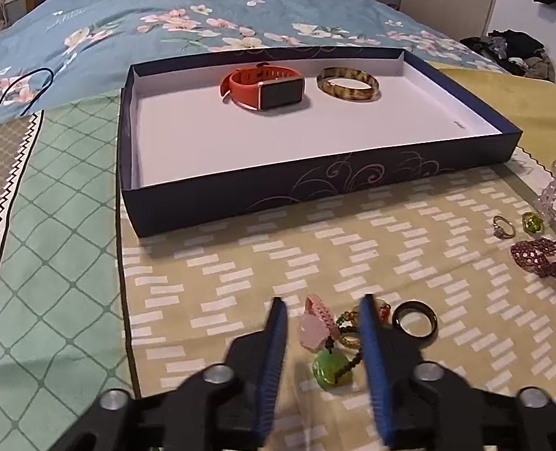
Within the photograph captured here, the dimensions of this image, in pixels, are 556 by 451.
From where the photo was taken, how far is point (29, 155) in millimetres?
233

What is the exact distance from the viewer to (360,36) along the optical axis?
806 millimetres

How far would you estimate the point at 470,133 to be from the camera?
0.934 feet

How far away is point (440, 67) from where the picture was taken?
387 millimetres

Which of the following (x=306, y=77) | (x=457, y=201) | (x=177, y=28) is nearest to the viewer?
(x=457, y=201)

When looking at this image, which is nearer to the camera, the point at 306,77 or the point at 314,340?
the point at 314,340

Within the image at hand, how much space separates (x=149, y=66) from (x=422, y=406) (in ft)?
1.06

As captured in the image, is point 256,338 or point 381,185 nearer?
point 256,338

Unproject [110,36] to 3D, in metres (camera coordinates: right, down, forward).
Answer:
(-0.341, -0.362, 0.564)

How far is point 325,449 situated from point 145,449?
73 mm

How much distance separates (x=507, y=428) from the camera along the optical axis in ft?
0.19

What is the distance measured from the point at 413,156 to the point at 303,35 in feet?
2.35

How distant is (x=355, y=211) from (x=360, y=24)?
36.25 inches

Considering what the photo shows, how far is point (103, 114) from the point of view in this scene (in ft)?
0.91

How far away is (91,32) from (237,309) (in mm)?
801

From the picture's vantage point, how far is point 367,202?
211 mm

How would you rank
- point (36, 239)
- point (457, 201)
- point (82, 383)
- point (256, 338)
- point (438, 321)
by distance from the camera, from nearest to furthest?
point (256, 338), point (82, 383), point (438, 321), point (36, 239), point (457, 201)

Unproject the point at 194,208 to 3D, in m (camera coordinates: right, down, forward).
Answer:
(-0.044, -0.009, 0.182)

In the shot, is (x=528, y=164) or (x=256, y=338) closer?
(x=256, y=338)

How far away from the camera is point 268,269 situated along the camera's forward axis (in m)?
0.17

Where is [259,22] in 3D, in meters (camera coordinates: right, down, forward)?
(-0.061, -0.523, 0.806)

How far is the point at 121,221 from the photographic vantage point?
0.622 feet

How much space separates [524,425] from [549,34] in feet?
6.56
